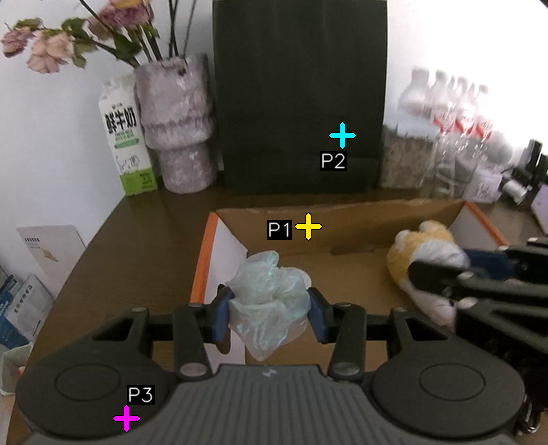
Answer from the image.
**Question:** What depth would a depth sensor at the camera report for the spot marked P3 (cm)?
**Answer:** roughly 3.5 cm

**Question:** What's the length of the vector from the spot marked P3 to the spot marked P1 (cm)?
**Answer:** roughly 27.4 cm

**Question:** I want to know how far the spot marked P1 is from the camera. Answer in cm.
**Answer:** roughly 29.8 cm

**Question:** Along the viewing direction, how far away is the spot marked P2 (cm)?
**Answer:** roughly 37.9 cm

